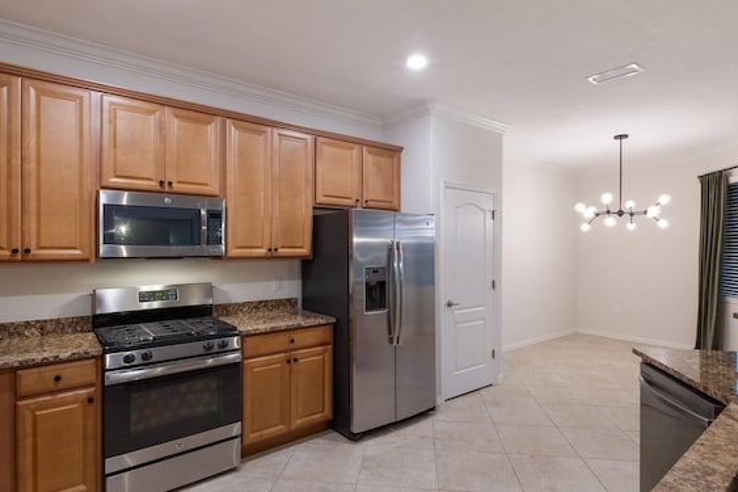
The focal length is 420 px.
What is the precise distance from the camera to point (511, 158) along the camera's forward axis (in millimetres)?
5799

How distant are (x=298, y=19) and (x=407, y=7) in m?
0.63

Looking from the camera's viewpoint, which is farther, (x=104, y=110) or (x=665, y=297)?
(x=665, y=297)

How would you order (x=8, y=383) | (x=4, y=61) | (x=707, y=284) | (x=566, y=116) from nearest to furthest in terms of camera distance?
(x=8, y=383) → (x=4, y=61) → (x=566, y=116) → (x=707, y=284)

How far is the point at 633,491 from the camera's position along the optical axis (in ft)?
8.44

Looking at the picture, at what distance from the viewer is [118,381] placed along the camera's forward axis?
7.63 ft

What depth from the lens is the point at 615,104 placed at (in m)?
3.72

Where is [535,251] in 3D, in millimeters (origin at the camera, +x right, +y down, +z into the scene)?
(2469, 74, 6226)

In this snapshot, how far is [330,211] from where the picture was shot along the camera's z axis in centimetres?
363

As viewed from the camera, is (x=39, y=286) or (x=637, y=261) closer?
(x=39, y=286)

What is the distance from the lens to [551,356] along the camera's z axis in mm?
5618

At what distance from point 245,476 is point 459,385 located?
7.12ft

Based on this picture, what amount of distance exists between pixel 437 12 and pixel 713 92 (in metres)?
2.69

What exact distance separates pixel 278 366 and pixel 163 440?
82cm

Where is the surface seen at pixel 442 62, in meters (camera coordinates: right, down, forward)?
(0.52, -1.29, 2.92)

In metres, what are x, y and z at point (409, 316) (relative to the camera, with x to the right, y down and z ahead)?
(0.34, 0.58, 3.47)

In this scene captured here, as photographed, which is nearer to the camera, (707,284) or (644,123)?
(644,123)

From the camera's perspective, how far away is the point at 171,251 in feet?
8.99

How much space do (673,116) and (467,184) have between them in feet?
6.84

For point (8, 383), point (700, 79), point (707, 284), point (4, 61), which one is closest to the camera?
point (8, 383)

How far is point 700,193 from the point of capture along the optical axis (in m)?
5.55

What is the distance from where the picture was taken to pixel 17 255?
7.53 feet

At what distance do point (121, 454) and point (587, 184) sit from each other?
7021mm
